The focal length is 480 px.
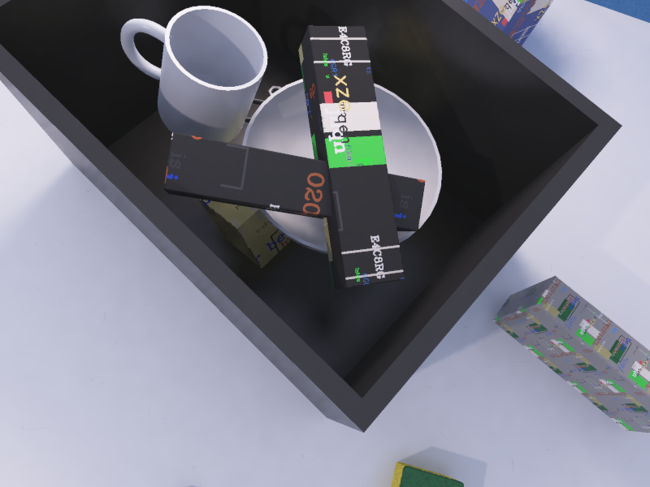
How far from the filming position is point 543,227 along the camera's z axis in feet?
1.910

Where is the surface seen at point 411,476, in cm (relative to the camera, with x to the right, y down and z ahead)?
(8.1, 21.7, 44.9)

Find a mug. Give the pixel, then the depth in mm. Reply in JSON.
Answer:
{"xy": [208, 58], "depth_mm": 439}

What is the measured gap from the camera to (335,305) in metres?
0.526

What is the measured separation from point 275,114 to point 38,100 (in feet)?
0.626

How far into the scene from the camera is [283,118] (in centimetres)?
45.5

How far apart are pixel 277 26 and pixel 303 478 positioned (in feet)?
1.681

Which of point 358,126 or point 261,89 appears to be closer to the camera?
point 358,126

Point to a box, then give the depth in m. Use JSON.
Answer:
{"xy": [350, 156], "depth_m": 0.360}

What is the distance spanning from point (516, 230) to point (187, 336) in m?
0.341

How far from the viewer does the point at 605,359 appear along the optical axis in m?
0.441

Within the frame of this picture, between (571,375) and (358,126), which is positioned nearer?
(358,126)

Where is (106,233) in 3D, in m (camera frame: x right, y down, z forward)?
(-0.239, -0.011, 0.529)

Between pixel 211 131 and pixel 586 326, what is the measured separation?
0.384m

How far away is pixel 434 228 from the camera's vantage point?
565 mm

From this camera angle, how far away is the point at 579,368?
1.584 feet

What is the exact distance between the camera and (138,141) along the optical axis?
0.562 m

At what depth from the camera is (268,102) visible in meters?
0.430

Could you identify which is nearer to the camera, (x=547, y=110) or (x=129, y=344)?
(x=547, y=110)
